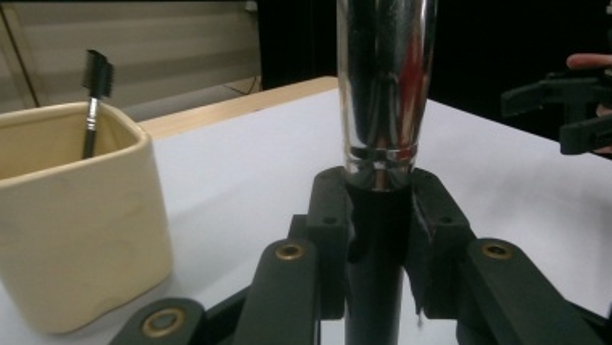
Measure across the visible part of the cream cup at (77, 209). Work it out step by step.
Physical span ≈ 13.3 cm
Edge pixels: (62, 106), (94, 319)
Span in pixels = √((94 - 62)² + (319 - 106)²) = 215 px
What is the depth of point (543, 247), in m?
0.321
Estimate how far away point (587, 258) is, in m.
0.315
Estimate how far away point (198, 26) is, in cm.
152.6
